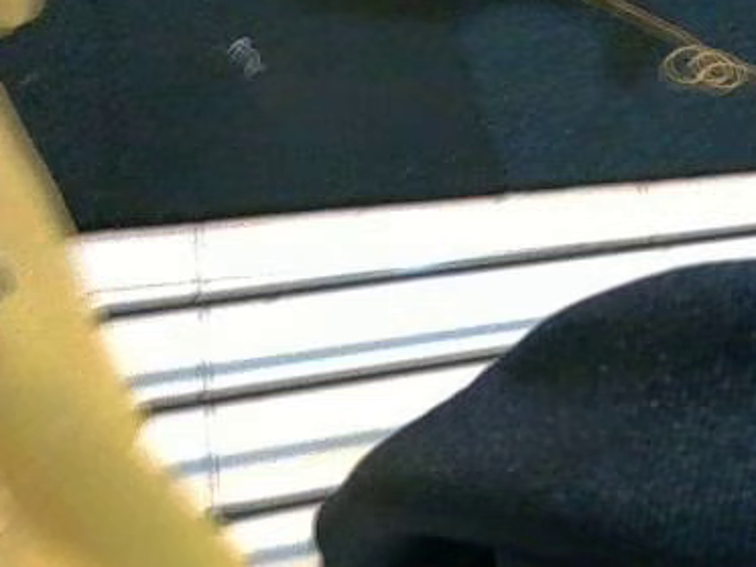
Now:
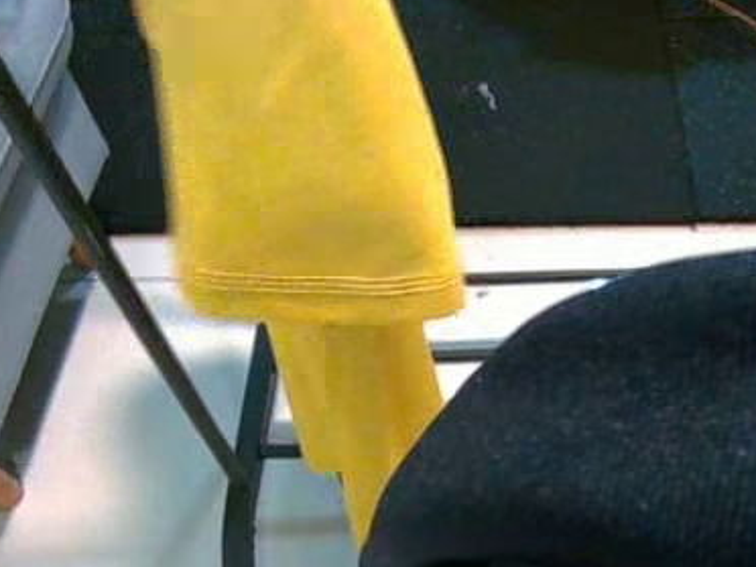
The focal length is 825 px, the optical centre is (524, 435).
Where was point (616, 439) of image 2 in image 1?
on the gripper
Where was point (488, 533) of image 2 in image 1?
on the gripper
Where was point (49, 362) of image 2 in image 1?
out of view
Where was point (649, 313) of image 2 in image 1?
on the gripper
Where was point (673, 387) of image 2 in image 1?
on the gripper
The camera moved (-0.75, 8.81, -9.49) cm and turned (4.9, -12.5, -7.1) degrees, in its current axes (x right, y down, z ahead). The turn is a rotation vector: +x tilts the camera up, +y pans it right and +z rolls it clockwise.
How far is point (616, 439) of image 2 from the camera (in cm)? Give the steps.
Match in image 1: it moves with the camera, so can't triangulate
Depth by eye ≈ 6.3 cm
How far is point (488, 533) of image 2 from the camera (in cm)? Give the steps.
Match in image 1: it moves with the camera, so can't triangulate
Depth by eye ≈ 7.0 cm
